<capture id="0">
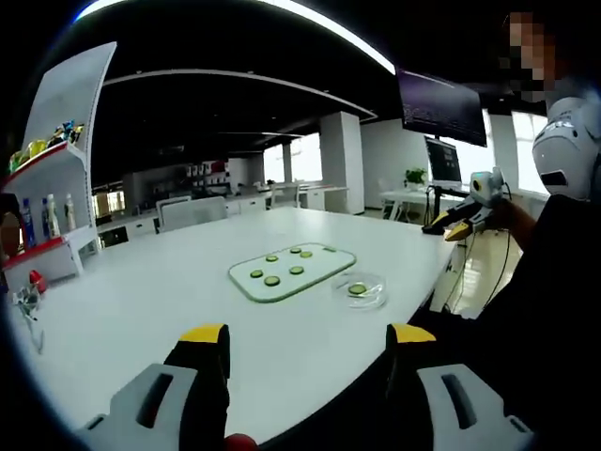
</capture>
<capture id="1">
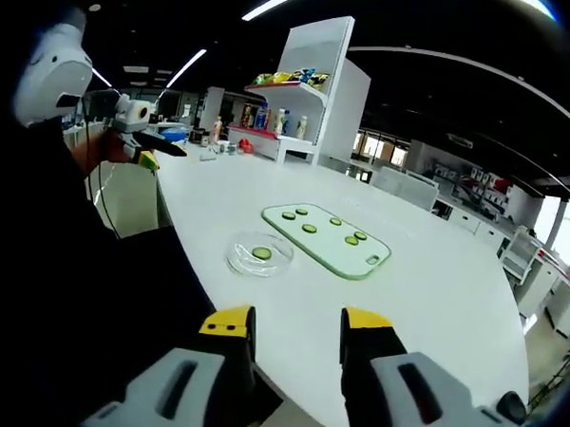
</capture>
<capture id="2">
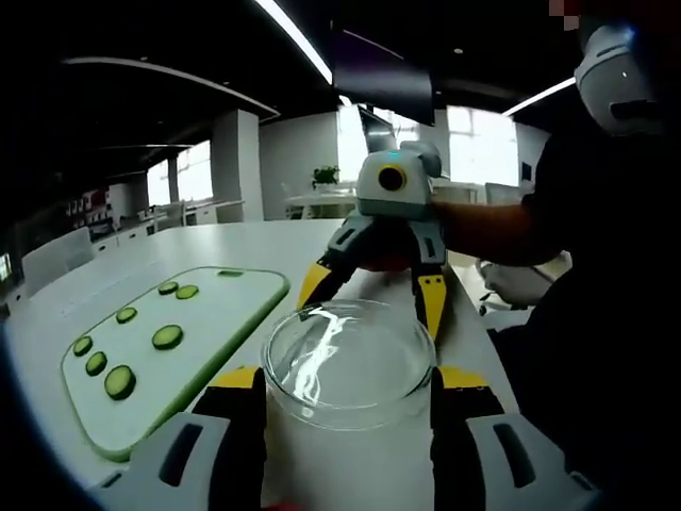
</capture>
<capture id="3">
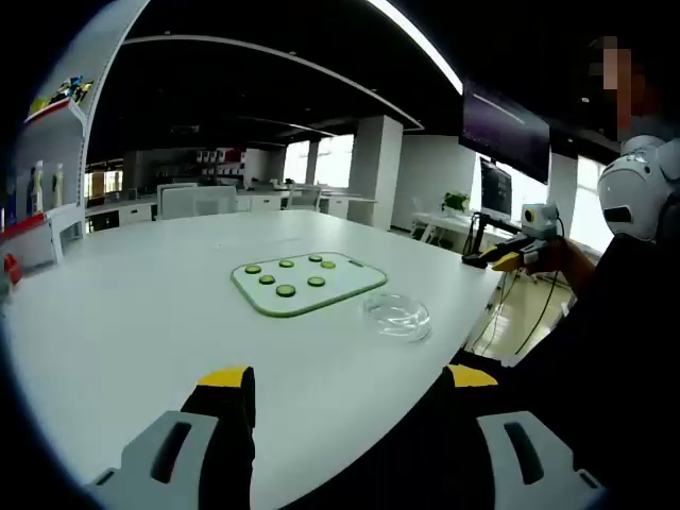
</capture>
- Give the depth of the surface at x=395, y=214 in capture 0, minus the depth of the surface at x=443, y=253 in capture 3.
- 1623mm.
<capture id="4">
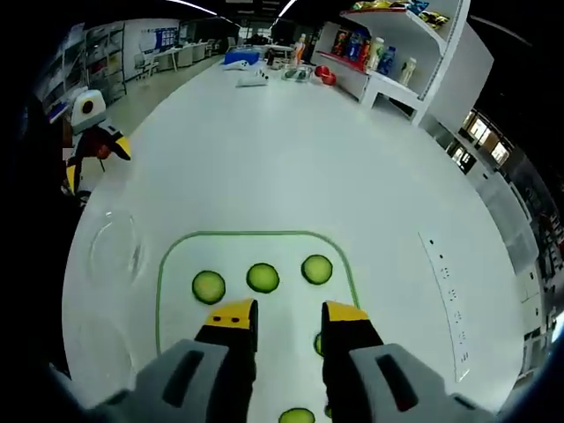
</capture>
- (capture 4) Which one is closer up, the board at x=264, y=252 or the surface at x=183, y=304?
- The surface at x=183, y=304.
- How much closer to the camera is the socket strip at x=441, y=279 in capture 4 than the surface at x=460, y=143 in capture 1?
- 3598mm.
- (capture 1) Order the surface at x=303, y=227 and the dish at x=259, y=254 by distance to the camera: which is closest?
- The dish at x=259, y=254.
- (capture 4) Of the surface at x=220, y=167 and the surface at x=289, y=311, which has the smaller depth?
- The surface at x=289, y=311.
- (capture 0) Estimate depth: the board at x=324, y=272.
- 430mm.
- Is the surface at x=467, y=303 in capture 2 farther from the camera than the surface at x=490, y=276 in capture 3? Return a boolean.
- False
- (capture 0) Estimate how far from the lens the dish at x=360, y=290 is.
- 346mm.
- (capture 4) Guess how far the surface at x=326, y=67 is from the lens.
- 672mm.
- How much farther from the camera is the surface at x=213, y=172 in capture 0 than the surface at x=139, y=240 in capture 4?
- 5296mm.
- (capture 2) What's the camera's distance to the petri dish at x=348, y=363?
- 134mm.
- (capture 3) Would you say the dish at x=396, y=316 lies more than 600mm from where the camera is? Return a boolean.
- False
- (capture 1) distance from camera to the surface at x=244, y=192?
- 604mm.
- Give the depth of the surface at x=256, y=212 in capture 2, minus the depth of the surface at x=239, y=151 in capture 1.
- 3009mm.
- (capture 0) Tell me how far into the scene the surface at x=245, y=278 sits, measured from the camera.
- 418mm.
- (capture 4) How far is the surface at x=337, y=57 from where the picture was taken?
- 701mm.
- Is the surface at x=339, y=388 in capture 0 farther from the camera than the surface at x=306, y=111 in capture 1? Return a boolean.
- False
